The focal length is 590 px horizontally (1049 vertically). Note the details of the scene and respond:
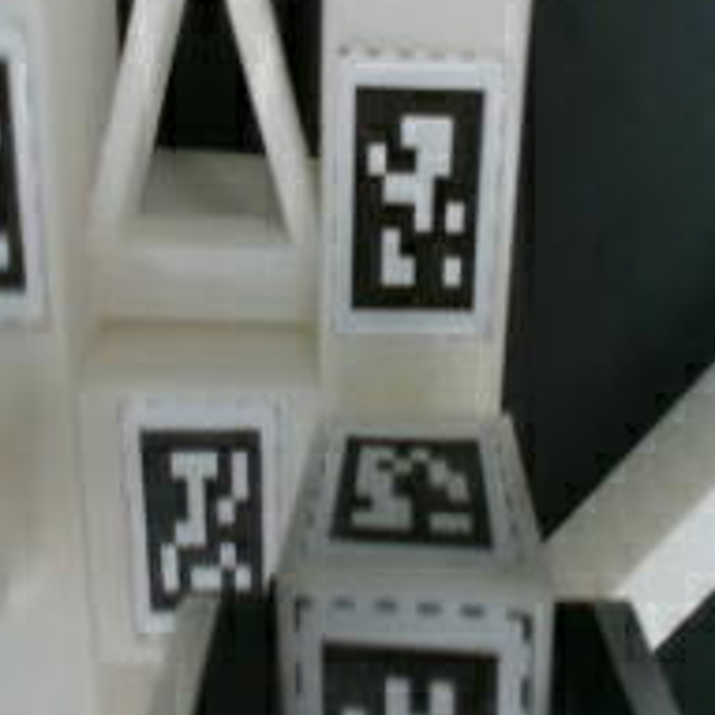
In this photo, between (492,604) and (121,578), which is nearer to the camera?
(492,604)

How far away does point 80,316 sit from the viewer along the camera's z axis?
0.102m

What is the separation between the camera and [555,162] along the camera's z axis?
19.2cm

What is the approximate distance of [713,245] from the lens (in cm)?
19.9

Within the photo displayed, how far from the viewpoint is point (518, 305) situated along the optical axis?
0.200 metres

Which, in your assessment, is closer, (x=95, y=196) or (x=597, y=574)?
(x=95, y=196)

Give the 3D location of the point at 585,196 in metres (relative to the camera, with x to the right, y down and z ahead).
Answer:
(0.076, -0.030, 0.195)

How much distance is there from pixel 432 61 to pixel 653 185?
0.445 ft

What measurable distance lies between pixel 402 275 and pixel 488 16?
1.03 inches

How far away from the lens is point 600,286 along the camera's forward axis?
0.202m

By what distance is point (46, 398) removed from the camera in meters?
0.101

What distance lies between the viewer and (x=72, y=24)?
99mm

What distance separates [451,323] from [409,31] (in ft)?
0.091

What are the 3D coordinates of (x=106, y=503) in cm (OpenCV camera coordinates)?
(-4.4, 1.4, 10.4)

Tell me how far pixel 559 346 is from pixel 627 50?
0.190 ft

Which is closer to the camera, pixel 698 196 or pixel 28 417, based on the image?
pixel 28 417

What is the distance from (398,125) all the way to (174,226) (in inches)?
1.70

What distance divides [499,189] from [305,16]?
0.335 feet

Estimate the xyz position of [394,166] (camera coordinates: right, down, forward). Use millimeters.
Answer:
(6, -17, 94)

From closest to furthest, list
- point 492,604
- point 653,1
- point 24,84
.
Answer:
1. point 492,604
2. point 24,84
3. point 653,1

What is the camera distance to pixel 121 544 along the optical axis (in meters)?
0.106

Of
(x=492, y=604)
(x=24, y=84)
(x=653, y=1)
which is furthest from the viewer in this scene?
(x=653, y=1)

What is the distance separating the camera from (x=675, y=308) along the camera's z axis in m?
0.204
